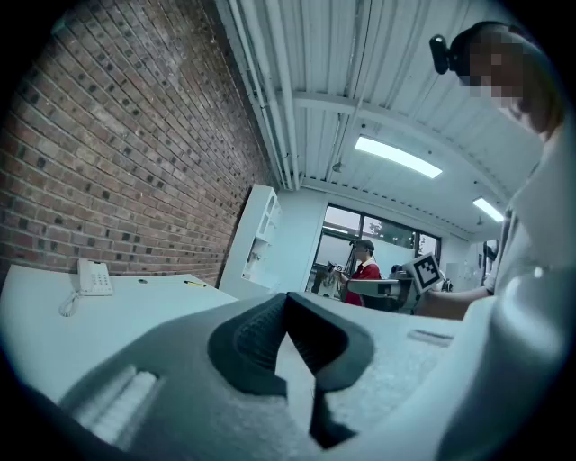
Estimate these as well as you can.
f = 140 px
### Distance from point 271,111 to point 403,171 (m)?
2.22

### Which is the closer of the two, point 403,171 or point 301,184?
point 403,171

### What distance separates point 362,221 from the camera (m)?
2.95

